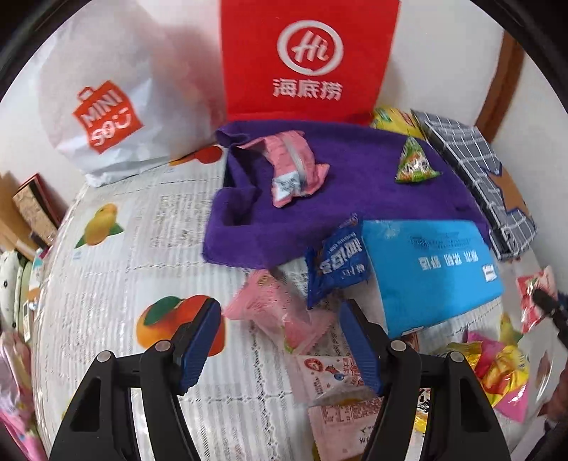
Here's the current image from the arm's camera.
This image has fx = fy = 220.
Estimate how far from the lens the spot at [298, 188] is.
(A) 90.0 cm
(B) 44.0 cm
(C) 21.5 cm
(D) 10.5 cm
C
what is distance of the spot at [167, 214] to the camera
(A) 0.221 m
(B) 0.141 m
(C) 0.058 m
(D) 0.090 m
A
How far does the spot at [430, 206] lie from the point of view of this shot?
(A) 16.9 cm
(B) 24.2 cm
B
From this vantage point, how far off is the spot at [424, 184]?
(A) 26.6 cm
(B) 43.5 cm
A
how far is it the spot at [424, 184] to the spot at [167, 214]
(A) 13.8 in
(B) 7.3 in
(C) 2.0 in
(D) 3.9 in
A
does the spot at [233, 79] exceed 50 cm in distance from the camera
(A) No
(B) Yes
A
